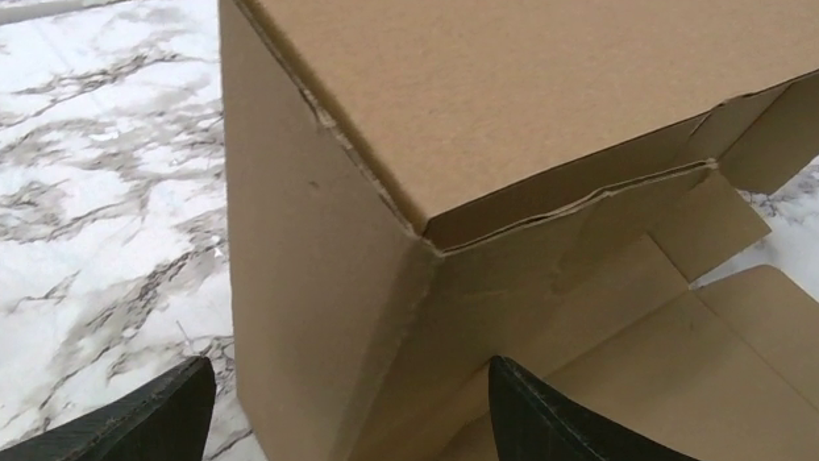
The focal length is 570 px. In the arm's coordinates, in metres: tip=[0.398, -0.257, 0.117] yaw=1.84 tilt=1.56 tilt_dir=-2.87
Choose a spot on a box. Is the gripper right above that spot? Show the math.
Box: at (497, 145)
Where the gripper would land: (349, 369)
Error right in the image ≈ 0.012 m
Error up in the image ≈ -0.010 m, ignoring height (the point only appears above the landing spot because of the viewpoint)
Image right, in the arm's axes = (cos(yaw), sin(yaw)) = (cos(1.84), sin(1.84)) = (-0.266, 0.964)
Image up, in the arm's axes = (-sin(yaw), cos(yaw)) = (-0.964, -0.266)
Move = error right × image right + error up × image up = 0.012 × (-0.266, 0.964) + (-0.010) × (-0.964, -0.266) = (0.006, 0.014) m
New position = tip + move = (0.398, -0.257) + (0.006, 0.014) = (0.404, -0.243) m
Length of the move = √(0.006² + 0.014²) = 0.015 m
Lined up (within 0.02 m)? 0.015 < 0.02, so yes
